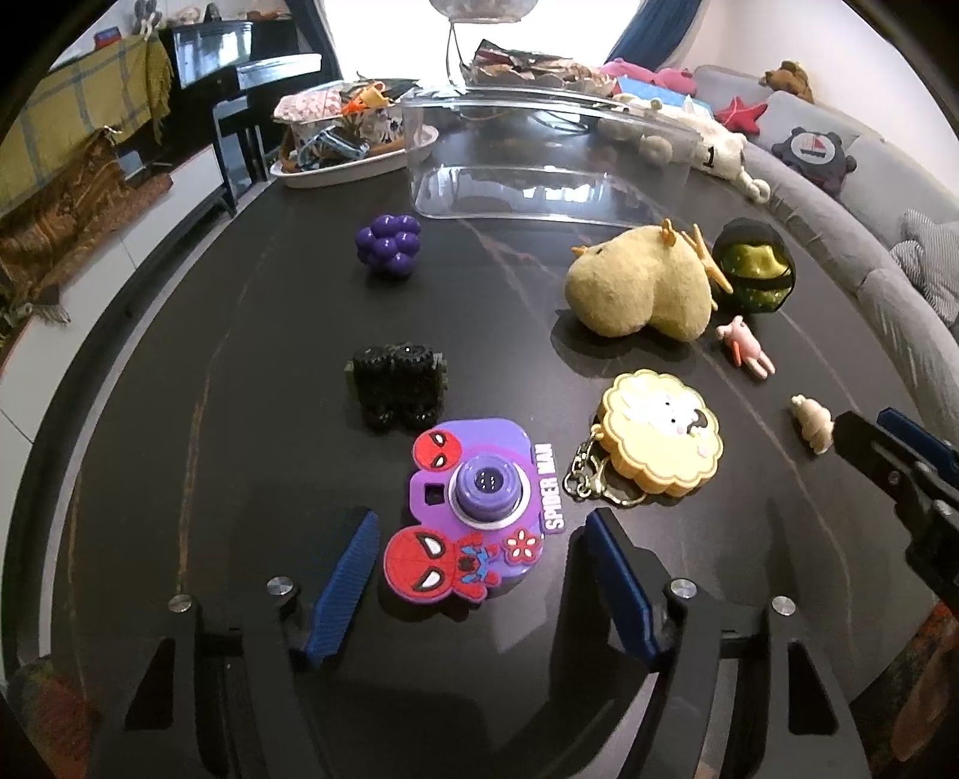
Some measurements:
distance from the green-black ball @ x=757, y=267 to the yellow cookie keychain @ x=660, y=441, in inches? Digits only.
5.5
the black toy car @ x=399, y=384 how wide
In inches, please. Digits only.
1.4
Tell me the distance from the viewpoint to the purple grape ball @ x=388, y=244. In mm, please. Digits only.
182
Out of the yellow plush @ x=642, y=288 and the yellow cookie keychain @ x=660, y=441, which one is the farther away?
yellow plush
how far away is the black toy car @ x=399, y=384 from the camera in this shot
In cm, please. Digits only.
13.3
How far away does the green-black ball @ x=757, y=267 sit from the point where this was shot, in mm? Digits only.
160
